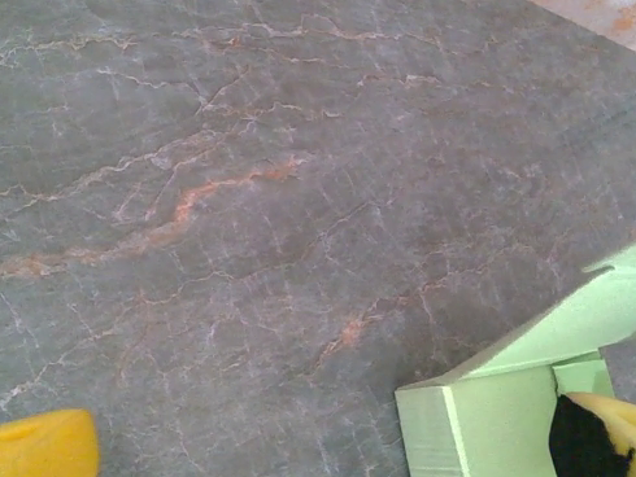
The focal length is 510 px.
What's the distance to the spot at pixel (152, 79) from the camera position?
273 mm
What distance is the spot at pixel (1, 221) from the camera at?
214 mm
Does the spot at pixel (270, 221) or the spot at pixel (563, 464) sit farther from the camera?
The spot at pixel (270, 221)
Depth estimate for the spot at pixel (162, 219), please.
252 mm
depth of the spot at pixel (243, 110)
298 mm
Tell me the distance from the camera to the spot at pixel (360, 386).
280 mm
